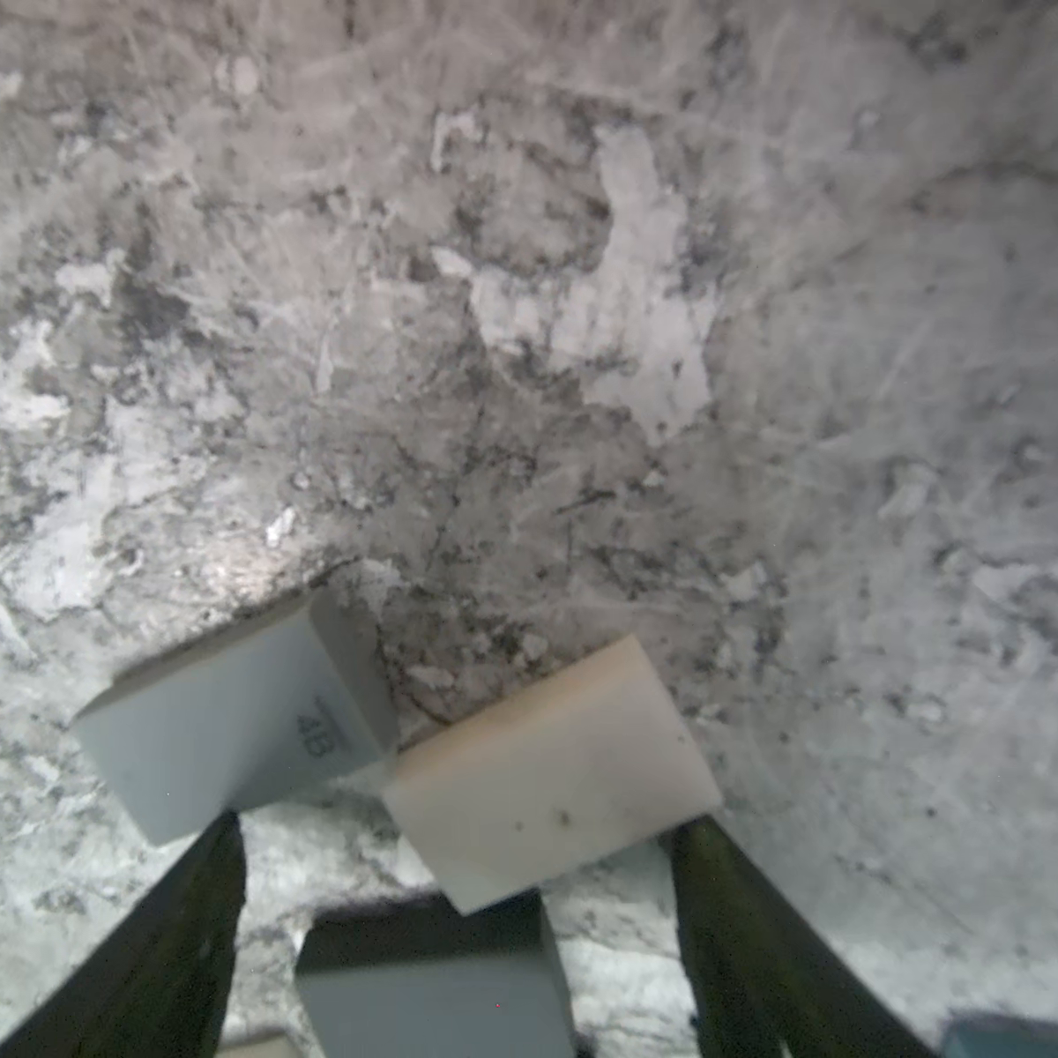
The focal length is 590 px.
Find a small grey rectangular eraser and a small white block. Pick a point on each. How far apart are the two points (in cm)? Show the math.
Small grey rectangular eraser: pixel (419, 982), depth: about 9.9 cm
Small white block: pixel (571, 769), depth: about 8.5 cm
Offset in the image plane: about 4.5 cm
Depth offset = 9.9 - 8.5 = 1.4 cm
Total distance = sqrt(offset in the image plane^2 + depth offset^2) = sqrt(4.5^2 + 1.4^2) = 4.7 cm
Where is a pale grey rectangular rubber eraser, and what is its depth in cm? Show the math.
Location: (248, 718)
Edges: (105, 782), (372, 663)
Span in the image = sqrt((372 - 105)^2 + (782 - 663)^2) = 292 px
Actual span: about 4.7 cm
Distance from the camera = focal length * actual span / span in the image = 590 * 4.7 / 292 = 9.5 cm
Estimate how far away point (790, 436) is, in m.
0.078
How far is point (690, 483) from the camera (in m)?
0.081
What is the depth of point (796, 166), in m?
0.070
